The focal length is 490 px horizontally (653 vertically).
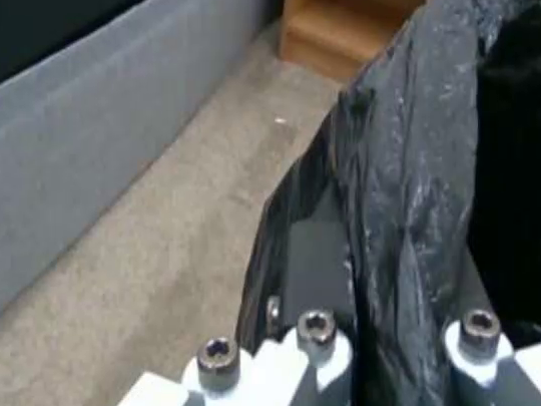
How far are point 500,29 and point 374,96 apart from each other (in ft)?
0.194

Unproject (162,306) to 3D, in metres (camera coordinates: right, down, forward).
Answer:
(-0.133, 0.097, 0.628)

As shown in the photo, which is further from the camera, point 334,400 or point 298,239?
point 298,239

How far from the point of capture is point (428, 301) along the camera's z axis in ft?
0.305

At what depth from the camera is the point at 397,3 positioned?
4.112 feet

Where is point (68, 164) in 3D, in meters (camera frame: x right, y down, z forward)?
(-0.244, -0.035, 0.624)

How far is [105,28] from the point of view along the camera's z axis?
0.658 m

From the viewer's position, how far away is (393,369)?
3.55 inches

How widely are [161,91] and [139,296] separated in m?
0.257

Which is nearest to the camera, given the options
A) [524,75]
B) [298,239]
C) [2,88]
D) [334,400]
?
[334,400]

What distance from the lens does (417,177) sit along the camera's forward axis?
10.3 centimetres

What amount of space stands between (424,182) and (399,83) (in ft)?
0.083

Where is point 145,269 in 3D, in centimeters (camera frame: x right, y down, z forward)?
(-16.3, 6.6, 66.5)

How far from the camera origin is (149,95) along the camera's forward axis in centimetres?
74.6

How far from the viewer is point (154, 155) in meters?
0.800

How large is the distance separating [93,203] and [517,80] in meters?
0.616

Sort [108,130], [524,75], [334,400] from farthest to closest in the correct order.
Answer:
1. [108,130]
2. [524,75]
3. [334,400]

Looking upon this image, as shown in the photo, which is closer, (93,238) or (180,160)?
(93,238)

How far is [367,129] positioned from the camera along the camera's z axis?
117mm

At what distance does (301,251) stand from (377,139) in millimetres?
26

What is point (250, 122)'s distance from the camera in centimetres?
92.4

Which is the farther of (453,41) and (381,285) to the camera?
(453,41)
